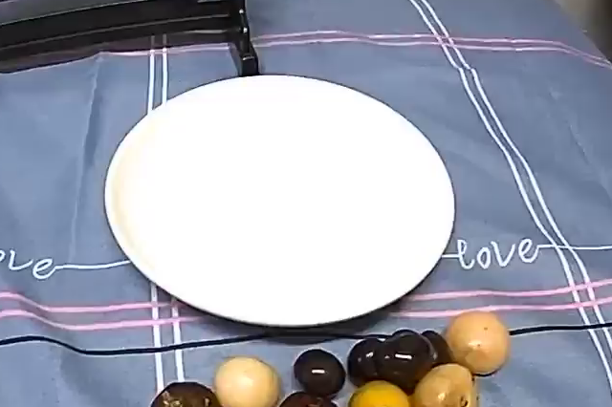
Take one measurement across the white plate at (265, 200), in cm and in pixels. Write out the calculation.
Real span ≈ 25.8 cm
Edges: (105, 200), (453, 200)
Apparent span = 453 - 105 = 348 px
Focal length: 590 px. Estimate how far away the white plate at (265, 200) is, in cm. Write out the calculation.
Distance = focal length * real span / apparent span = 590 * 25.8 / 348 = 43.7 cm
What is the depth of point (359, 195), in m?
0.46
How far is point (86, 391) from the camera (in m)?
0.35
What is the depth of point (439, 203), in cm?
42.4
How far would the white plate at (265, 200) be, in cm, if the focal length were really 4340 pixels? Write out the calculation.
Distance = focal length * real span / apparent span = 4340 * 25.8 / 348 = 321.8 cm
